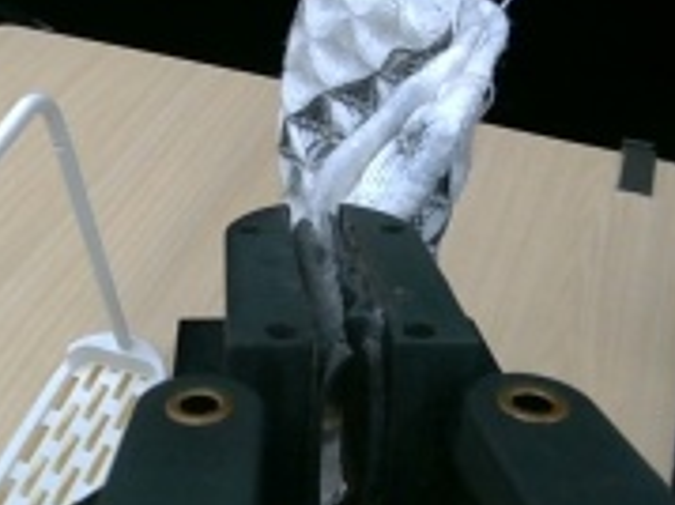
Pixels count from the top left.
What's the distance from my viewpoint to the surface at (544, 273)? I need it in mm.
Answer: I'd say 498 mm.
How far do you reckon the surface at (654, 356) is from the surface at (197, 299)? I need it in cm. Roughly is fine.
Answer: Roughly 25 cm.
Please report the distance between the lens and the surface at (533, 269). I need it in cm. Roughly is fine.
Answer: 50 cm.
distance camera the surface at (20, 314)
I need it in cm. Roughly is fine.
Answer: Looks like 47 cm.
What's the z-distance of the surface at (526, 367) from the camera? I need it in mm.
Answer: 449 mm from the camera.
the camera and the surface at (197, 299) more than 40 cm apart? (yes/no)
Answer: Yes.
